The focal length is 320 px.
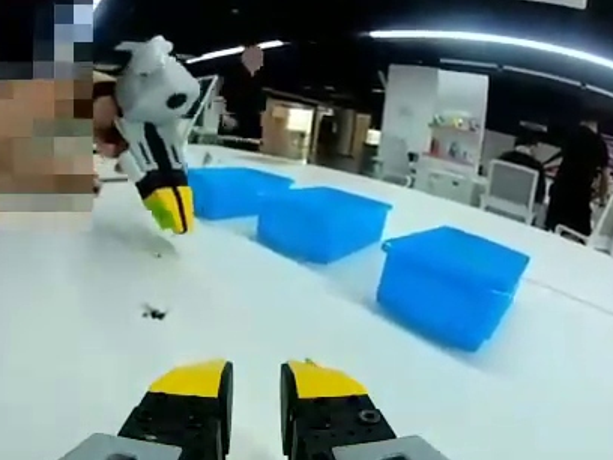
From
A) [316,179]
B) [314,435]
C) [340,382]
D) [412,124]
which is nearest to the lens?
[314,435]

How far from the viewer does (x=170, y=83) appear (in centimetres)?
25.6

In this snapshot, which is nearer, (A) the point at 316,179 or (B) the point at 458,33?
(A) the point at 316,179

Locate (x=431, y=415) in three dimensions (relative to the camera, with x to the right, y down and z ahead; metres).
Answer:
(0.077, 0.107, 0.152)

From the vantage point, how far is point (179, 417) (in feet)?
0.224

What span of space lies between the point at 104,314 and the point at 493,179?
2.702m

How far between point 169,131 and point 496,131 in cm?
494.1

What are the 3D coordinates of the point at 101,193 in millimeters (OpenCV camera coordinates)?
(-349, -61, 460)

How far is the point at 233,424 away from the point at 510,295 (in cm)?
20.0

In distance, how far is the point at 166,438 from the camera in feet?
0.193

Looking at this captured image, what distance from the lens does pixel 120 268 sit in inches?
9.78

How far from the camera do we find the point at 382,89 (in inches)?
173.06

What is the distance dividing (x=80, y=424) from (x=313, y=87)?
4.771 metres

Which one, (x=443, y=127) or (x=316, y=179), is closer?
(x=316, y=179)

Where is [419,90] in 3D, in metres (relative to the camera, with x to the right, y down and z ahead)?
(1.788, -2.046, 4.271)

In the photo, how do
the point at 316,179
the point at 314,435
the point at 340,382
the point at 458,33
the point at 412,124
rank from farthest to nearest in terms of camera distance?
the point at 412,124 → the point at 458,33 → the point at 316,179 → the point at 340,382 → the point at 314,435

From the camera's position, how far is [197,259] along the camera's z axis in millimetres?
300

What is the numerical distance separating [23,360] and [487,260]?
437 millimetres

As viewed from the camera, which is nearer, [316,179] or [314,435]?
[314,435]

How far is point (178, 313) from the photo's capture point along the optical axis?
0.209 m

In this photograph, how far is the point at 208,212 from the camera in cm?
42.4

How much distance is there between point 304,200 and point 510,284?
0.306 metres

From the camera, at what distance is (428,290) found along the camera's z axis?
0.236 meters
